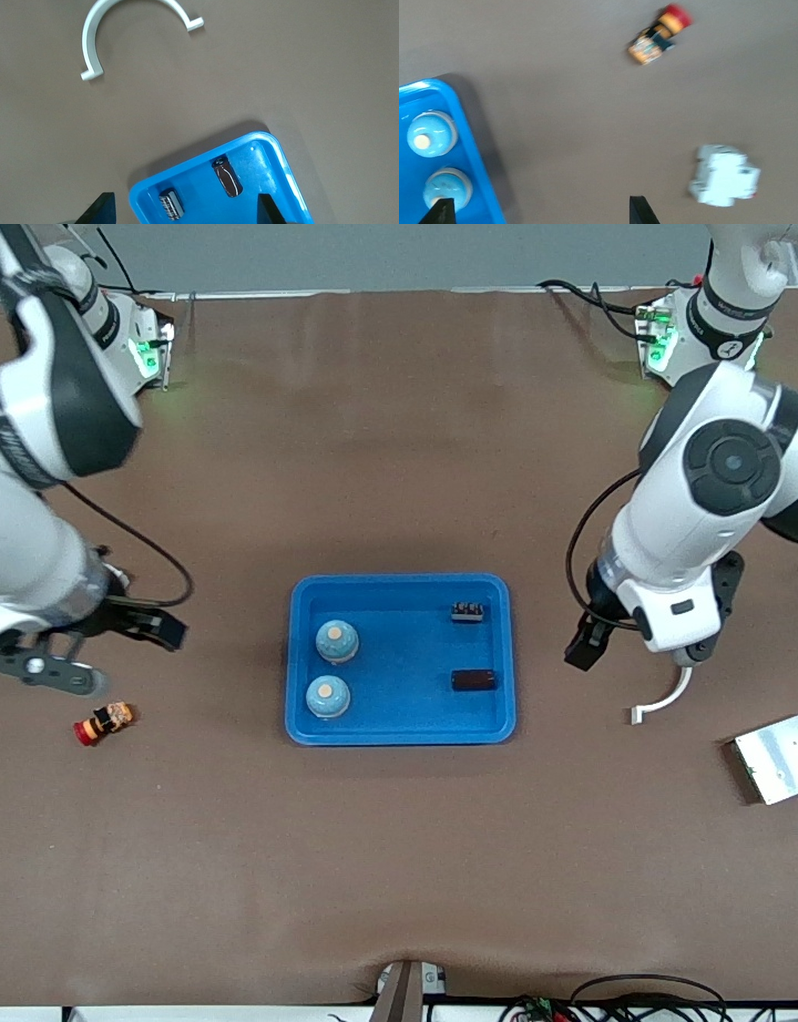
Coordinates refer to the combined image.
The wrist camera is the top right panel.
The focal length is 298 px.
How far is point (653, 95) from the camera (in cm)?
40.8
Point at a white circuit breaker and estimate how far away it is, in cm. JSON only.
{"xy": [724, 176], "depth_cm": 39.6}
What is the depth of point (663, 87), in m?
0.41
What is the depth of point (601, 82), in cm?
40.5
